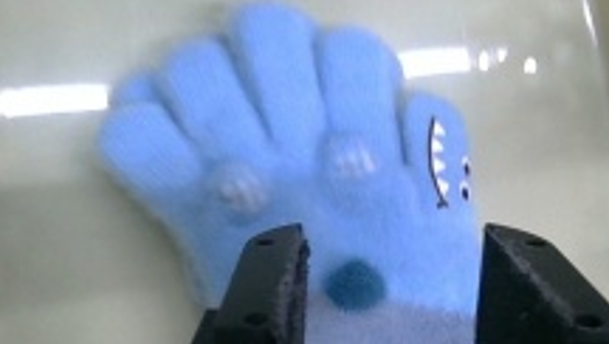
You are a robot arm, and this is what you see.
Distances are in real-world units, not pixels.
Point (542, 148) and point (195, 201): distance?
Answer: Around 11.3 cm, point to point.
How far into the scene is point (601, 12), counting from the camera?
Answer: Approximately 20.0 cm.
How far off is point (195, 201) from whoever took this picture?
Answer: Its depth is about 13.8 cm.
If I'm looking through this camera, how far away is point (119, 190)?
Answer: Looks like 15.6 cm.
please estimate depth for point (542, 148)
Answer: Around 19.0 cm.
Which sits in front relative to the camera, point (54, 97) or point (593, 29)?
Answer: The closer one is point (54, 97).
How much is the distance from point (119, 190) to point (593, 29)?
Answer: That's roughly 15.8 cm.
